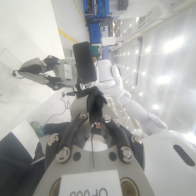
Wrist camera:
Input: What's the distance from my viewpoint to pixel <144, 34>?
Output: 5.05 metres, roughly.
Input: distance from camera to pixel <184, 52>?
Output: Estimated at 3.65 metres.
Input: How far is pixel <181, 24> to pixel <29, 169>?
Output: Estimated: 6.29 metres.
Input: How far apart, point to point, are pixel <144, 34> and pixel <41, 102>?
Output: Straight line: 6.84 metres.
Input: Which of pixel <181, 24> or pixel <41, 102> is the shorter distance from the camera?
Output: The closer one is pixel <41, 102>.
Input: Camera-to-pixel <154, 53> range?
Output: Pixel <154, 53> sits about 4.65 metres away.
